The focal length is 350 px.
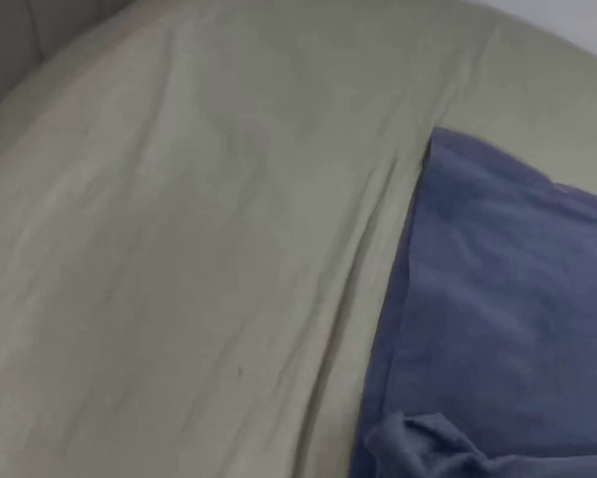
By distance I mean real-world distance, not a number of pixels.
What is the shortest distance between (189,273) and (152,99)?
0.20 metres

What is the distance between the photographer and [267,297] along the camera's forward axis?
0.554 ft

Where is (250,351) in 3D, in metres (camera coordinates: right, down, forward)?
(-0.023, 0.048, 0.153)

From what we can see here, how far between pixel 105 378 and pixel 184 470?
0.06 metres

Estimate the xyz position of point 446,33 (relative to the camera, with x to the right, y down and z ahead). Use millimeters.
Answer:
(169, -288, 407)

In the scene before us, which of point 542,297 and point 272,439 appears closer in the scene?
point 272,439

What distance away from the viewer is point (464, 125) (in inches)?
10.26

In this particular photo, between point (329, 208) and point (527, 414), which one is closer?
point (527, 414)

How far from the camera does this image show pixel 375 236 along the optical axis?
189 millimetres

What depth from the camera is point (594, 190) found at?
0.736 feet

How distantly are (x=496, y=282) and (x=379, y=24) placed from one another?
1.245ft

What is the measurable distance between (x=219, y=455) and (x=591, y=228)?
27.6cm

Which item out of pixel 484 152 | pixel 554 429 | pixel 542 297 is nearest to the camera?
pixel 554 429

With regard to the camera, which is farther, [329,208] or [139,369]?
[329,208]

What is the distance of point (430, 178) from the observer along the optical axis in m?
0.22

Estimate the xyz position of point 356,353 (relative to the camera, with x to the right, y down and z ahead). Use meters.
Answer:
(0.025, 0.051, 0.149)

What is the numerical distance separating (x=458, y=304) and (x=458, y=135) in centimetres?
15.1

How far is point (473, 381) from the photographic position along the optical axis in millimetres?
137

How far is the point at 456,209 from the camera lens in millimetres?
201

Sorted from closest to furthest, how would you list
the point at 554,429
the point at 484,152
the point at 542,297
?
the point at 554,429
the point at 542,297
the point at 484,152

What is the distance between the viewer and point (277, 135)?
0.25 metres

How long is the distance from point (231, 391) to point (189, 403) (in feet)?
0.07

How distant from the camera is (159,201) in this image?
0.701ft
